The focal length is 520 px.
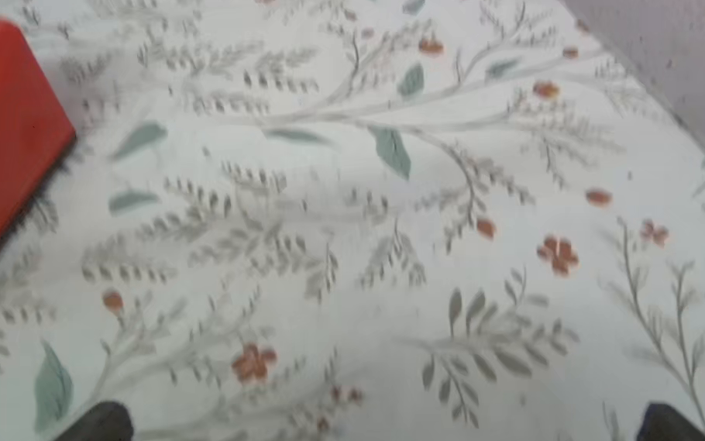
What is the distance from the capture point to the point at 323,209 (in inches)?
9.52

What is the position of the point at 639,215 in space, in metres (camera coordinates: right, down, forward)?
(0.131, -0.003, 0.230)

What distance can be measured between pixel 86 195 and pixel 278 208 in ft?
0.294

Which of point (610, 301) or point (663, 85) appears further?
point (663, 85)

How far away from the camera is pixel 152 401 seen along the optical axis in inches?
7.69

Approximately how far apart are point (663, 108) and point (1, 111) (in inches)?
12.57

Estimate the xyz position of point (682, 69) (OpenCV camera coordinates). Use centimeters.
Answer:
(22.2, -9.5, 32.3)

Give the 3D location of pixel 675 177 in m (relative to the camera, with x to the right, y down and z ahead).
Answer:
(0.157, -0.020, 0.241)

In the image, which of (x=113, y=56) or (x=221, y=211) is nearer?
(x=221, y=211)

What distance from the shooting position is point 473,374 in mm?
195

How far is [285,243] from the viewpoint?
0.759 feet

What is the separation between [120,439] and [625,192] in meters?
0.224

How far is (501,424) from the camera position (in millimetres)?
185

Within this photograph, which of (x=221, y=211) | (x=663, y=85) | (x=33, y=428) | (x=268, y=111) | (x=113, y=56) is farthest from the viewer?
(x=663, y=85)

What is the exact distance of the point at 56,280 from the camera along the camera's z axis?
22.4 centimetres

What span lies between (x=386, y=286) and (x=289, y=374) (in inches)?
1.91

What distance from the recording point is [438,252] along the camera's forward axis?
22.6 cm

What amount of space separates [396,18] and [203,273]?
20.4 centimetres

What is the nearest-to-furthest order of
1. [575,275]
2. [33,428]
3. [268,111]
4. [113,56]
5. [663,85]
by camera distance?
[33,428] < [575,275] < [268,111] < [113,56] < [663,85]

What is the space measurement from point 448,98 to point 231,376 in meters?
0.173

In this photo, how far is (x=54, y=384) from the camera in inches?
7.89

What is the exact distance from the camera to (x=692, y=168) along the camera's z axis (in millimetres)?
244

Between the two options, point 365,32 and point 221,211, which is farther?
point 365,32
